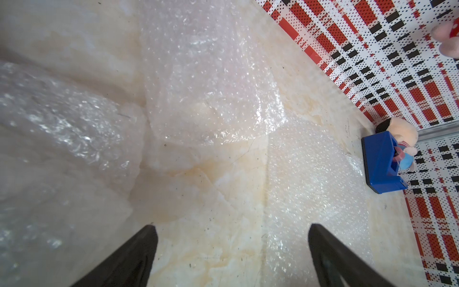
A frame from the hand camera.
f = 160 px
Question: After going 0.34 m forward, am I still short of the bubble wrap sheet at (316, 191)? Write 1 for yes and 0 for no.
Answer: 0

Question: Could you tell me how far to the left or right the bubble wrap sheet at (316, 191) is from the fingers in metres? No need to be exact.
Answer: 0.15 m right.

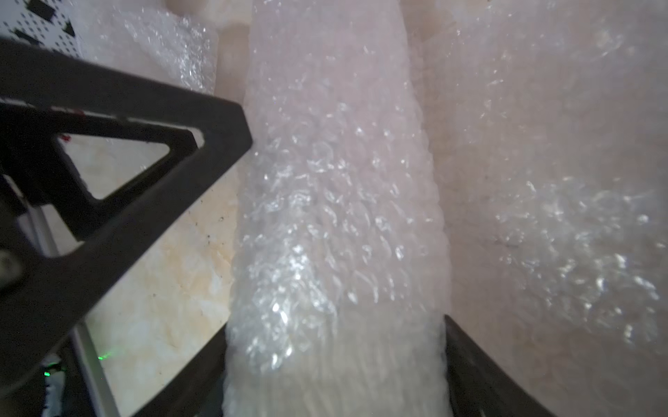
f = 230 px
Question: After going 0.17 m forward, am I still short of the bubble wrap at (541, 81)? Write 1 for yes and 0 for no.
Answer: 0

Question: Could you tell me how far to the left or right the bubble wrap at (541, 81) is from the fingers in metres? No need to be exact.
Answer: 0.11 m right.

